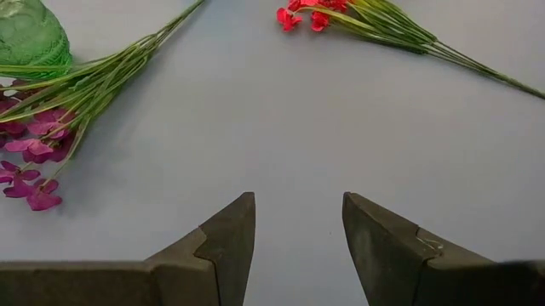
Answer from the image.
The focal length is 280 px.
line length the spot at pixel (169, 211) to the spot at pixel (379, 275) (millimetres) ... 198
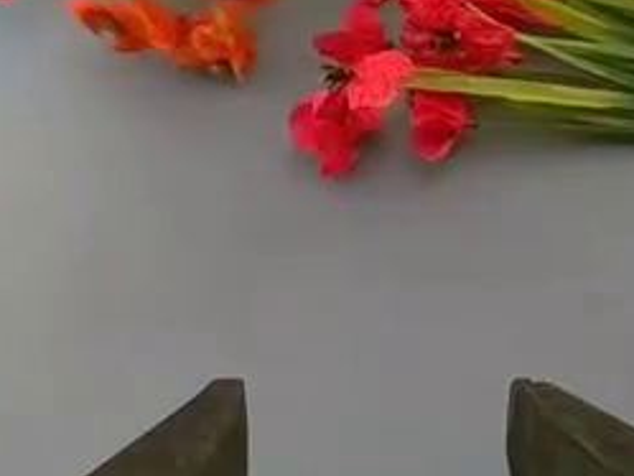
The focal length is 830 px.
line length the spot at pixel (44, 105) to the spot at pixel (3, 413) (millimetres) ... 128
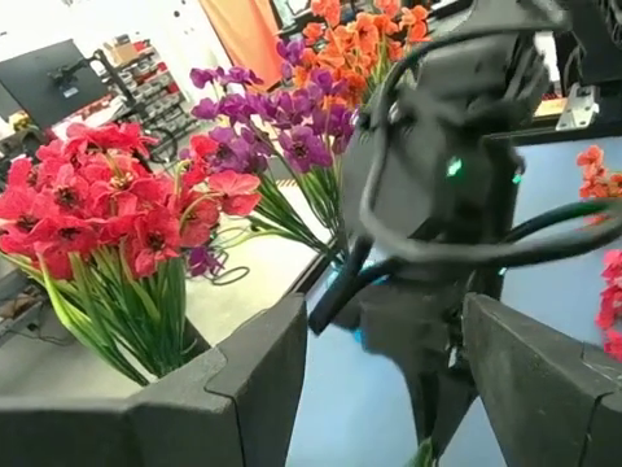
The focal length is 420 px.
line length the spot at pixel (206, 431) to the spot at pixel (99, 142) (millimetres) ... 245
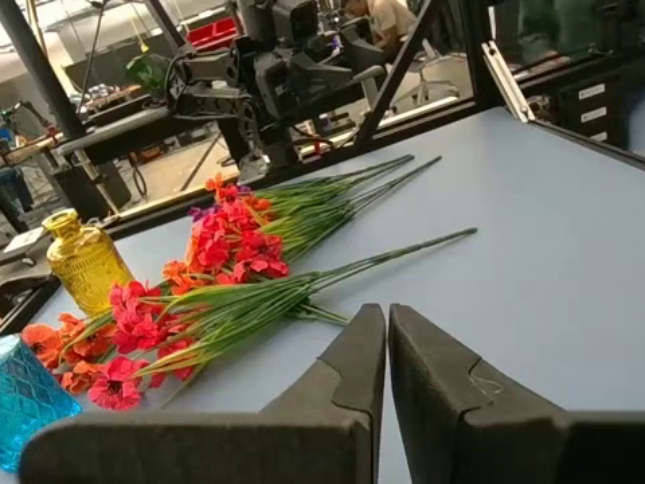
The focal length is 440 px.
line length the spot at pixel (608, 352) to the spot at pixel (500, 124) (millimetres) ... 460
